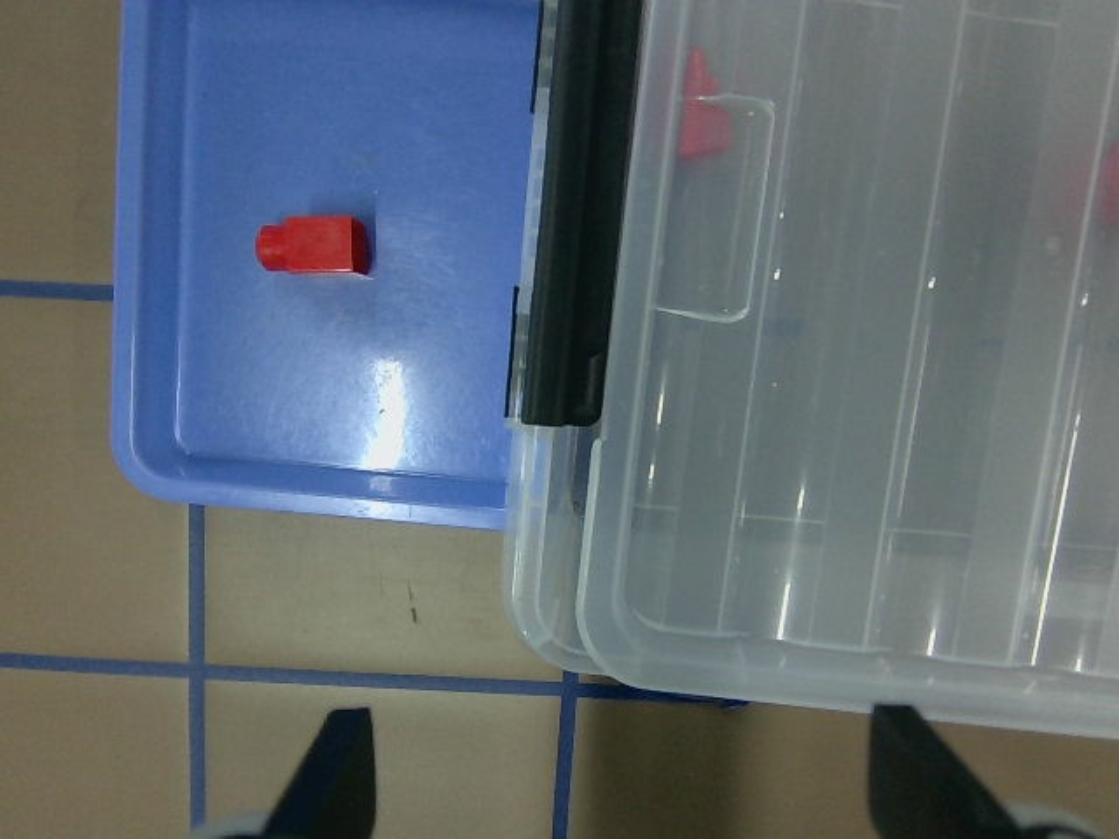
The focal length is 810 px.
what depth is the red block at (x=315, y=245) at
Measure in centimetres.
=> 45.7 centimetres
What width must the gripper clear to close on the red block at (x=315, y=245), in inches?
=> 1.3 inches
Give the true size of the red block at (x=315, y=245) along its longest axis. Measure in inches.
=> 2.5 inches
